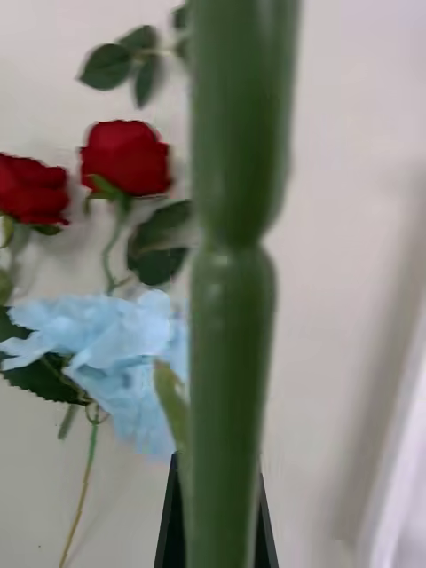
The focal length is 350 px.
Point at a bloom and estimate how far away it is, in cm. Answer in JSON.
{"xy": [113, 351], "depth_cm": 23.0}
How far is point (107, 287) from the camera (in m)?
0.355
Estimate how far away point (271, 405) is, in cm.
28.7
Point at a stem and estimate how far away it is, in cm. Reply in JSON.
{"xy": [92, 446], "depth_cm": 33.4}
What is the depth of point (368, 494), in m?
0.255
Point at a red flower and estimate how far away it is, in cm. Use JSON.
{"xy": [135, 158], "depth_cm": 30.0}
